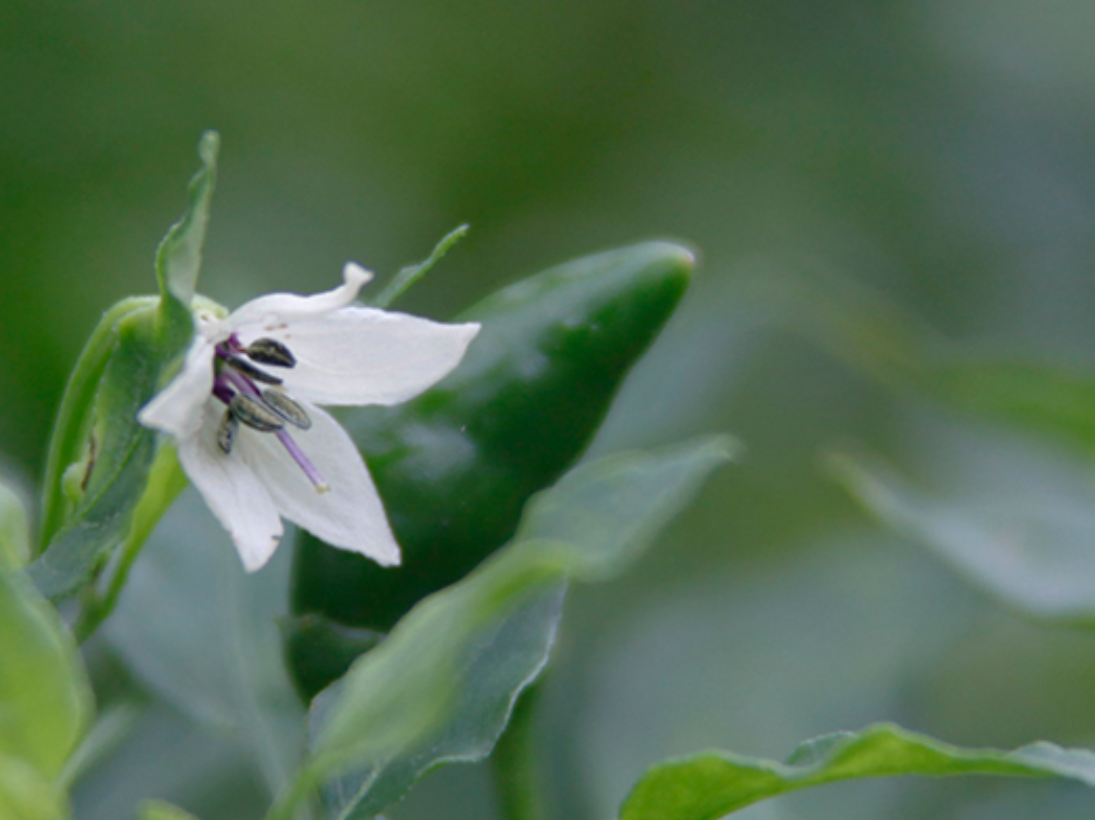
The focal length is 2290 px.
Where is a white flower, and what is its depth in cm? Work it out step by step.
Position in the image: (283, 419)
Opposite edges: (216, 515), (384, 314)
Span in pixels = sqrt((384 - 216)^2 + (515 - 314)^2) = 262 px
Physical span ≈ 1.4 cm
Depth = focal length * physical span / span in pixels = 2290 * 1.4 / 262 = 12.2 cm
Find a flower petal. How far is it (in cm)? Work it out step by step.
Position in the image: (369, 354)
Opposite edges: (239, 331), (465, 348)
Span in pixels = sqrt((465 - 239)^2 + (348 - 331)^2) = 227 px
Physical span ≈ 1.2 cm
Depth = focal length * physical span / span in pixels = 2290 * 1.2 / 227 = 12.1 cm
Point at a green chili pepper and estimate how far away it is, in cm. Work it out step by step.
Position in the image: (482, 444)
Opposite edges: (289, 662), (658, 243)
Span in pixels = sqrt((658 - 289)^2 + (662 - 243)^2) = 558 px
Physical span ≈ 3.1 cm
Depth = focal length * physical span / span in pixels = 2290 * 3.1 / 558 = 12.7 cm
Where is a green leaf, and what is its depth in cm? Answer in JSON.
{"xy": [480, 643], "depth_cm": 12.1}
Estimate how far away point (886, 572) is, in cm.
18.1
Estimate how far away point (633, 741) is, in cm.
17.8
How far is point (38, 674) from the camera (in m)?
0.100
